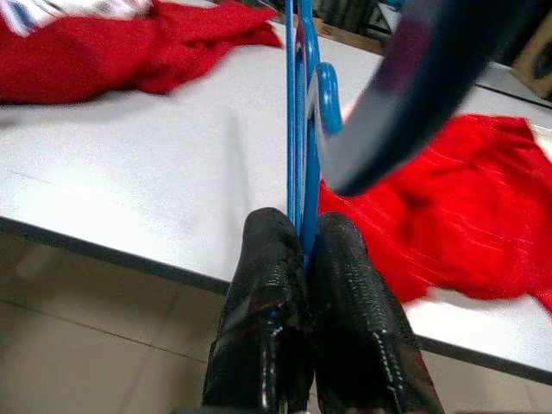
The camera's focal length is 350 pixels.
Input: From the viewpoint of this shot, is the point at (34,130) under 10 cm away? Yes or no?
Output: No.
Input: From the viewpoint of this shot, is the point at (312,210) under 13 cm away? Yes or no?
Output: Yes.
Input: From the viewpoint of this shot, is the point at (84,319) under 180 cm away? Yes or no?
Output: Yes.
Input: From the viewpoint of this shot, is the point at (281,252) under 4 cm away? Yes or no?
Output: No.
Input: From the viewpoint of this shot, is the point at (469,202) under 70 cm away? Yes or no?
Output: Yes.
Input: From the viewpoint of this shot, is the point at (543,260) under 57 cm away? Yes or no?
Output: Yes.
